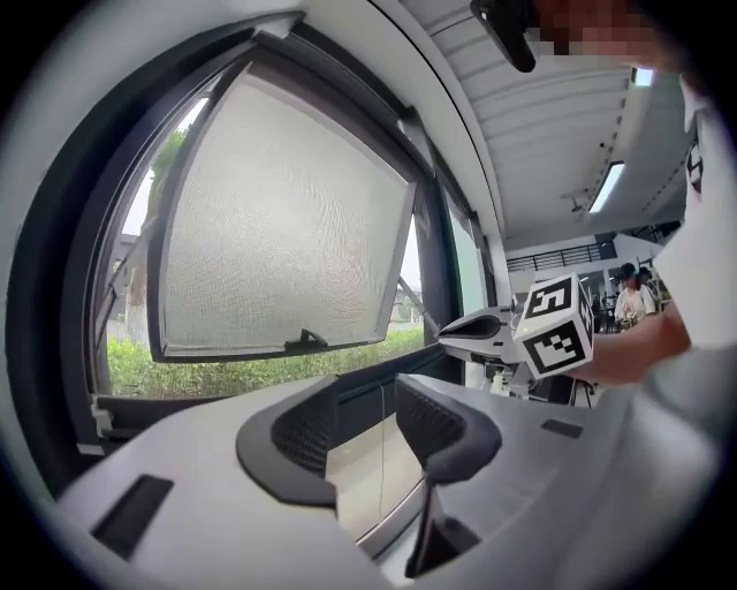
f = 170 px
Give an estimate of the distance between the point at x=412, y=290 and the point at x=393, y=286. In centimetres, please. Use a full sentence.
In the real scene, the point at x=412, y=290 and the point at x=393, y=286 are separated by 9.0 centimetres, point to point.
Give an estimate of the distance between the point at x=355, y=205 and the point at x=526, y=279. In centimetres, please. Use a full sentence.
In the real scene, the point at x=355, y=205 and the point at x=526, y=279 are separated by 318.7 centimetres, point to point.
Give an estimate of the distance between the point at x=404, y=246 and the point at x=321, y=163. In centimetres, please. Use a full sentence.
In the real scene, the point at x=404, y=246 and the point at x=321, y=163 are separated by 46.9 centimetres, point to point.
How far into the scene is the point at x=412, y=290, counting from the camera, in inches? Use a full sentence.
In camera coordinates, the point at x=412, y=290 has a depth of 28.9 inches.
